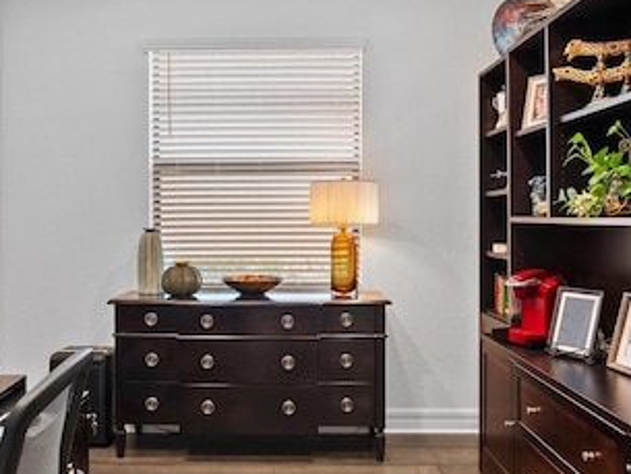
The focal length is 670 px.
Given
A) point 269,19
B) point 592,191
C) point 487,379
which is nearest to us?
point 592,191

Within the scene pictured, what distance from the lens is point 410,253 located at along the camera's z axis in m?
4.00

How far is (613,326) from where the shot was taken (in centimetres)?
284

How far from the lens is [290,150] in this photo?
395 cm

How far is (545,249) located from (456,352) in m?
1.17

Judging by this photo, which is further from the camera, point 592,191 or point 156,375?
point 156,375

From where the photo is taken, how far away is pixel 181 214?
396cm

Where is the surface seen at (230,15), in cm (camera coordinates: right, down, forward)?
(-51, -131, 390)

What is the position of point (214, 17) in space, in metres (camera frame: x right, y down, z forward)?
(-0.61, -1.30, 3.90)

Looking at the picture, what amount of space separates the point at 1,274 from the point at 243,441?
1.75 metres

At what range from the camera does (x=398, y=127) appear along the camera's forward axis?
3969mm

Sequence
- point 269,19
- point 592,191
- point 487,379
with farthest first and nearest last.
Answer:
point 269,19, point 487,379, point 592,191

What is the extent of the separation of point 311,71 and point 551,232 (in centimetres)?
168

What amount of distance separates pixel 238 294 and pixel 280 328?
14.0 inches

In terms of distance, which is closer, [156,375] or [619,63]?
[619,63]

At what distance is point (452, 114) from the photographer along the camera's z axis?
3.99 metres

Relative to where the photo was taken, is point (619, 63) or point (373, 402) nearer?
point (619, 63)

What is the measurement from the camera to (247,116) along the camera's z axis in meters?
3.95

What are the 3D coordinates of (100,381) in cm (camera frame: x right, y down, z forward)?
(-118, 79, 363)

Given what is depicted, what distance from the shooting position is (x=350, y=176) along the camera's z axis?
3966mm

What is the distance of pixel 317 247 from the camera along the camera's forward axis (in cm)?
399

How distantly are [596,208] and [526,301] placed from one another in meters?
0.70

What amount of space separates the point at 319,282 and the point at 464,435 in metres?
1.22
